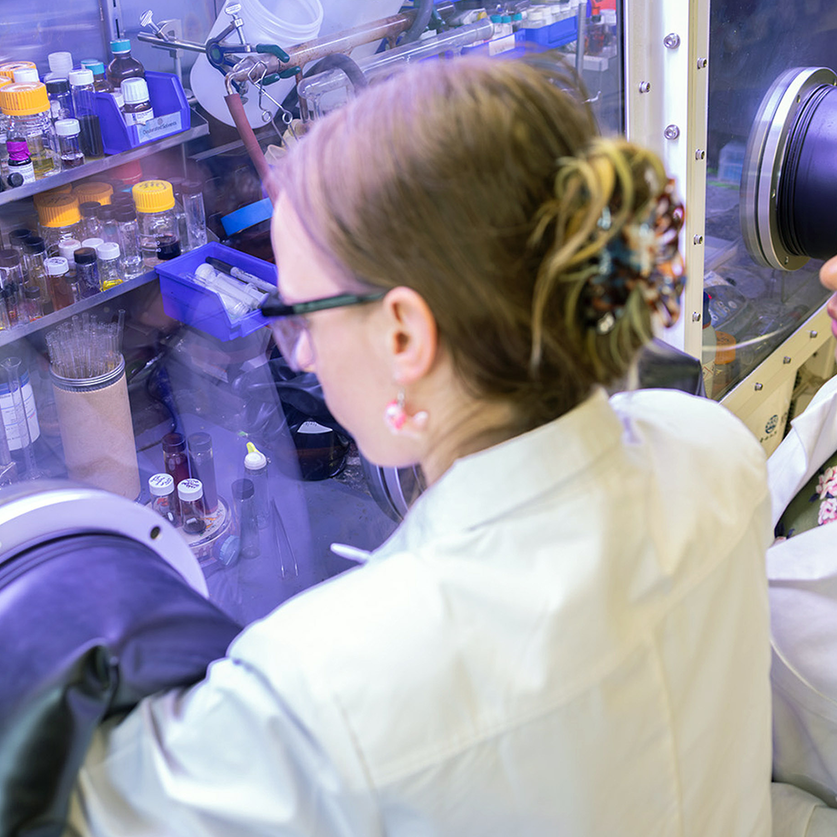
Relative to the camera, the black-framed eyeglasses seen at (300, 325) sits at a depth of 36.6 in.
